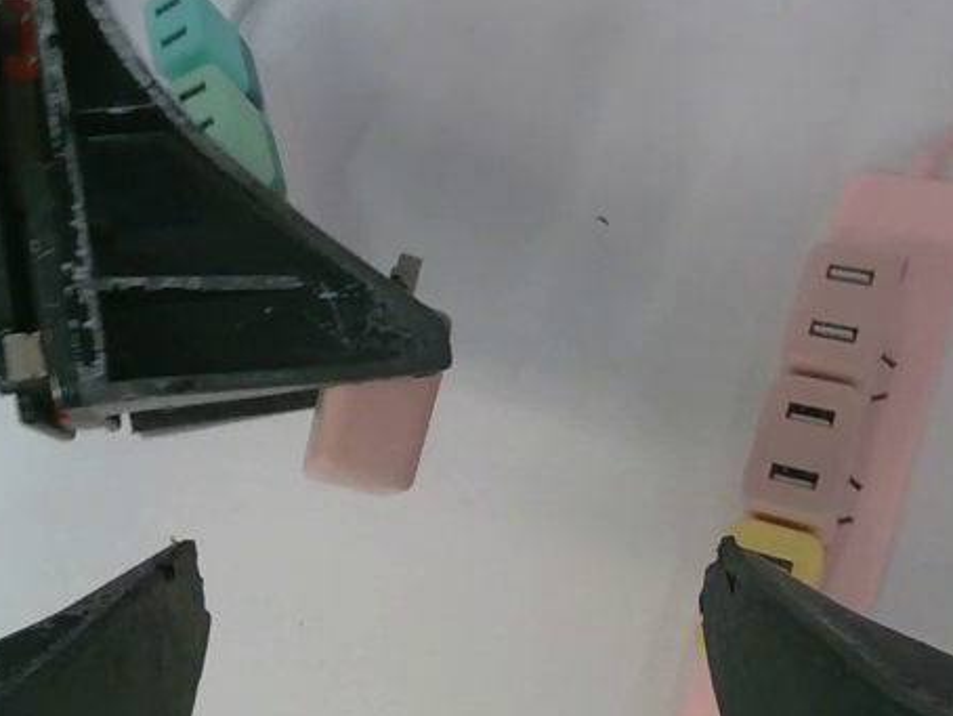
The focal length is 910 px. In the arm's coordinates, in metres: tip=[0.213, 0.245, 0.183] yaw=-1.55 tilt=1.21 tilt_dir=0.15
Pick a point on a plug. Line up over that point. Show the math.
Plug: pixel (800, 483)
Where the gripper would land: (619, 653)
Gap right in the picture ≈ 0.061 m
Gap up in the picture ≈ 0.037 m
Picture right, in the arm's axes = (cos(yaw), sin(yaw)) = (cos(-1.55), sin(-1.55)) = (0.021, -1.000)
Picture up, in the arm's axes = (-sin(yaw), cos(yaw)) = (1.000, 0.021)
Move = gap right × picture right + gap up × picture up = 0.061 × (0.021, -1.000) + 0.037 × (1.000, 0.021) = (0.038, -0.060) m
Target = tip + move = (0.213, 0.245) + (0.038, -0.060) = (0.251, 0.185) m
Length of the move = √(0.038² + (-0.060)²) = 0.071 m
Lined up before moving (within 0.02 m)? 0.071 ≥ 0.02, so no
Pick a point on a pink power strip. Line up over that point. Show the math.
Pink power strip: pixel (905, 217)
Where the gripper would land: (619, 653)
Gap right in the picture ≈ 0.106 m
Gap up in the picture ≈ 0.137 m
Picture right, in the arm's axes = (cos(yaw), sin(yaw)) = (cos(-1.55), sin(-1.55)) = (0.021, -1.000)
Picture up, in the arm's axes = (-sin(yaw), cos(yaw)) = (1.000, 0.021)
Move = gap right × picture right + gap up × picture up = 0.106 × (0.021, -1.000) + 0.137 × (1.000, 0.021) = (0.139, -0.103) m
Target = tip + move = (0.213, 0.245) + (0.139, -0.103) = (0.352, 0.142) m
Length of the move = √(0.139² + (-0.103)²) = 0.173 m
Lined up before moving (within 0.02 m)? 0.173 ≥ 0.02, so no
